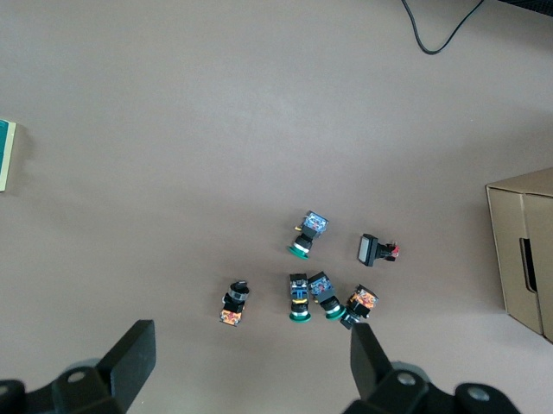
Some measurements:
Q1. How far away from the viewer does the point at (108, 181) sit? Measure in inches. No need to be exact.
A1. 22

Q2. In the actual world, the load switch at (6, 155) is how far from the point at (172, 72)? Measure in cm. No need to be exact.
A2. 31

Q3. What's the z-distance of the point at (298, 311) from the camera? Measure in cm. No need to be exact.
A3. 57

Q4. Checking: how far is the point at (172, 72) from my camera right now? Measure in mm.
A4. 544

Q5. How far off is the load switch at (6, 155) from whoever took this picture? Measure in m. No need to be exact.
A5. 0.55

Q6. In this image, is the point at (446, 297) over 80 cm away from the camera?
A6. nope

